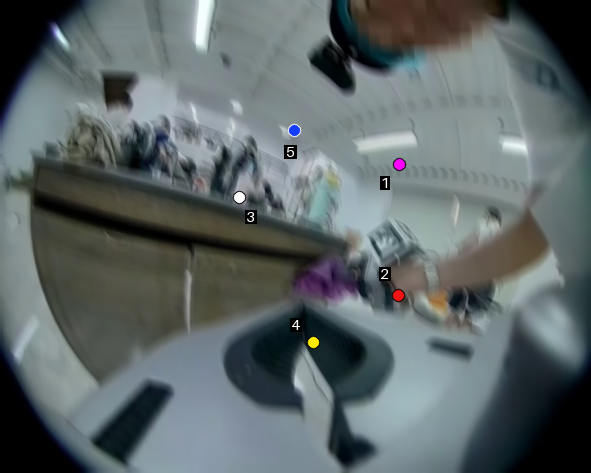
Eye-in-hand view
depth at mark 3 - 57cm
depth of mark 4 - 9cm
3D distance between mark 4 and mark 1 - 405cm
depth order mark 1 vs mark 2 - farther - mark 1
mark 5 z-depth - 272cm
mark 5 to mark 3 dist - 308cm
